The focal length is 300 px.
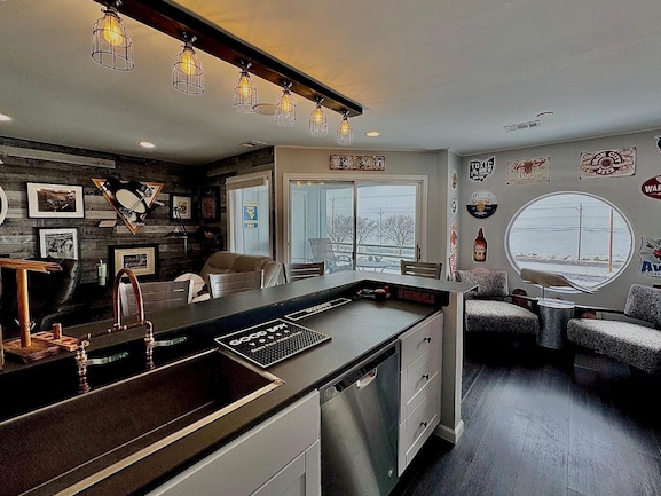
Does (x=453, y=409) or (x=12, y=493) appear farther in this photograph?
(x=453, y=409)

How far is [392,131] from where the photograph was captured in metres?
3.16

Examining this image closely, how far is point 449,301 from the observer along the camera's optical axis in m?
1.99

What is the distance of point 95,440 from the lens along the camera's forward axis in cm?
99

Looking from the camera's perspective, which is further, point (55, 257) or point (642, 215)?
point (55, 257)

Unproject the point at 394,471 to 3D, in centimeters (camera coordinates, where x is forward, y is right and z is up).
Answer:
(158, 33, -114)

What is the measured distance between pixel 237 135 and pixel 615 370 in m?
4.57

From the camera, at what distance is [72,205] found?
3982 mm

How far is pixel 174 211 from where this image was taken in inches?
196

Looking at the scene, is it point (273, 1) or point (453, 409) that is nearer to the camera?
point (273, 1)

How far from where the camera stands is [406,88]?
2.12 m

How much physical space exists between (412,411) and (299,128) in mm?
2725

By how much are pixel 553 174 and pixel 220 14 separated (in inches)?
155

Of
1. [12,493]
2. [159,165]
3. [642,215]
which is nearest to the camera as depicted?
[12,493]

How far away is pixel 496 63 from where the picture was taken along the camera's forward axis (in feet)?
5.78

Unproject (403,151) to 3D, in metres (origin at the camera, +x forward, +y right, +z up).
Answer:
(3.98, 0.98, 1.29)

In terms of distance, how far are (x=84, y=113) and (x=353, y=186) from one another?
113 inches

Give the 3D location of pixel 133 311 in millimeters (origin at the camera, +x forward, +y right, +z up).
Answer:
(2038, -1317, -417)

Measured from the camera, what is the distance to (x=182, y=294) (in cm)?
212

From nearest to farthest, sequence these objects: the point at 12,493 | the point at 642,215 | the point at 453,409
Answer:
the point at 12,493
the point at 453,409
the point at 642,215

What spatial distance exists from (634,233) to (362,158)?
3.12 metres

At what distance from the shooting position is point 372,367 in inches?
53.6

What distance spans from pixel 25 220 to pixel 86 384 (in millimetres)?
3961
